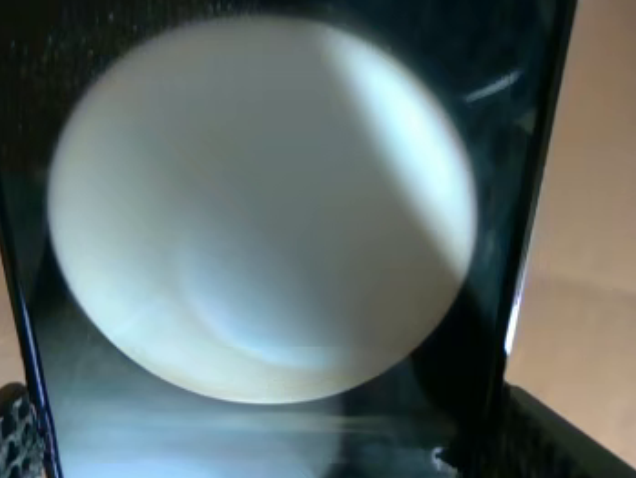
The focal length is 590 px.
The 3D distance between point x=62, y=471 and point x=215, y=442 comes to 1.1 in.
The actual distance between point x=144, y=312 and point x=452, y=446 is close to 2.1 in.
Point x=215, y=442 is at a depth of 3.8 in.
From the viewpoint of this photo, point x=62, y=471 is 3.9 in away.
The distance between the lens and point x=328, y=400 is 3.7 in.
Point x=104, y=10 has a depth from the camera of 2.7 in.
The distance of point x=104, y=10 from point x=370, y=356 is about 2.4 in.
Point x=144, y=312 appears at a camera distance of 3.4 in.
